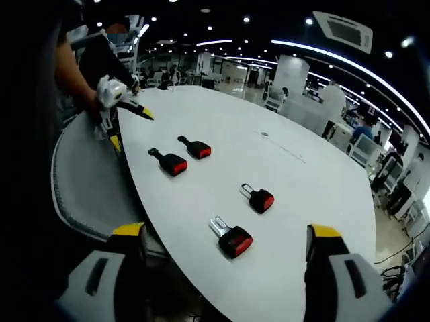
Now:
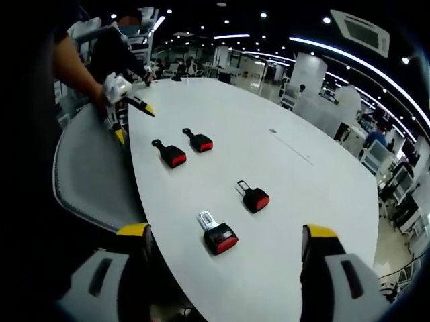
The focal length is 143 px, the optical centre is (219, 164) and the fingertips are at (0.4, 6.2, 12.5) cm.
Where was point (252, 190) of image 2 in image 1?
[257, 191]
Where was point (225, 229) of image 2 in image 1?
[240, 232]
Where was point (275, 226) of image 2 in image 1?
[282, 223]
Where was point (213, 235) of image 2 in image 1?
[230, 239]
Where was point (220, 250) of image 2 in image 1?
[238, 253]
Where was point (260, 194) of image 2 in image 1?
[265, 195]
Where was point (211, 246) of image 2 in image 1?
[229, 250]
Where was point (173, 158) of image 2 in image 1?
[174, 166]
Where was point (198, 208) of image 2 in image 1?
[207, 215]
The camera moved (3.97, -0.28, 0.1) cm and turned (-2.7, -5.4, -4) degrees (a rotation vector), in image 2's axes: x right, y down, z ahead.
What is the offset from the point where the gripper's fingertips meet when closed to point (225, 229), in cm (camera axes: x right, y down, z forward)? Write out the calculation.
In image 1: (240, 232)
Lens distortion: small
Without the rotation = (240, 232) rotated by (2.7, 5.4, 4) degrees = (249, 227)
Disparity in x = 249 − 225 = 24 px
Pixels from centre = 249 − 219 = 30 px
Depth = (focal length × move right − pixels from centre × move ahead) ÷ disparity = (143 × 3.97 − 30 × 0.1) ÷ 24 = (567.71 − 3) ÷ 24 = 564.71 ÷ 24 = 23.5 cm
Right of the camera ≈ 1.0 cm
Down from the camera ≈ 11.6 cm
Offset = (right, down, depth) − fingertips = (1.0, 11.6, 23.5) − (0.4, 6.2, 12.5) = (0.6, 5.4, 11.0) cm
Between the fingers? no
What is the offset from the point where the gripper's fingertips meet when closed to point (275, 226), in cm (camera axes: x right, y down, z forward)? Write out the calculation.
In image 1: (282, 223)
Lens distortion: too large to triangulate
Depth ≈ 28.2 cm
Right of the camera ≈ 12.7 cm
Down from the camera ≈ 14.0 cm
Offset = (right, down, depth) − fingertips = (12.7, 14.0, 28.2) − (0.4, 6.2, 12.5) = (12.3, 7.8, 15.7) cm
Between the fingers? no
